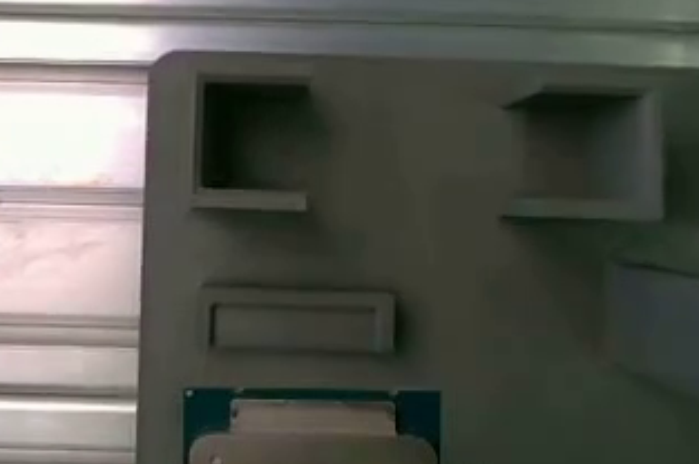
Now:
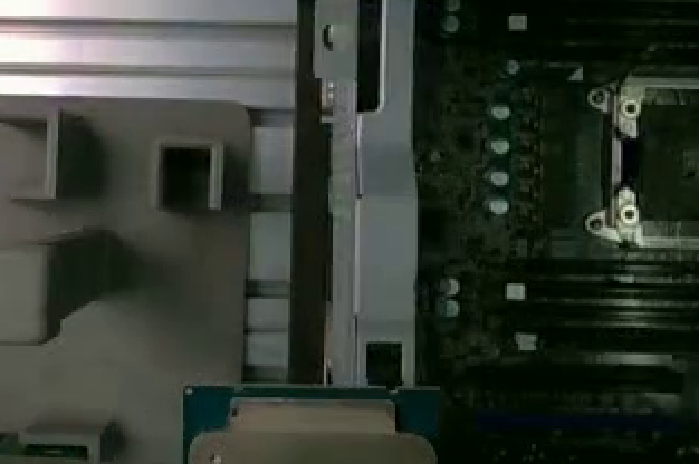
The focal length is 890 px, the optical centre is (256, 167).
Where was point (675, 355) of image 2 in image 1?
out of view
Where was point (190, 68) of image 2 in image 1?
out of view
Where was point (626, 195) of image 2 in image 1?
out of view
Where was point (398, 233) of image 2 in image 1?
out of view
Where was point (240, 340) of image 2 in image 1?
out of view
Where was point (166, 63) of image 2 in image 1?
out of view
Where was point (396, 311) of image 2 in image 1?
out of view
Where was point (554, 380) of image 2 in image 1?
out of view
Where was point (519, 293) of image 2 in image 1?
out of view
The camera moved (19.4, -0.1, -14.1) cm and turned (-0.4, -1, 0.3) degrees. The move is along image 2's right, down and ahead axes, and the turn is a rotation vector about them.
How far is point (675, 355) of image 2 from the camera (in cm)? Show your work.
In image 1: out of view, so can't triangulate
Depth by eye ≈ 38.8 cm
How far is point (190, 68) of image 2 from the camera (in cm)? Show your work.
In image 1: out of view, so can't triangulate
Depth by eye ≈ 41.7 cm
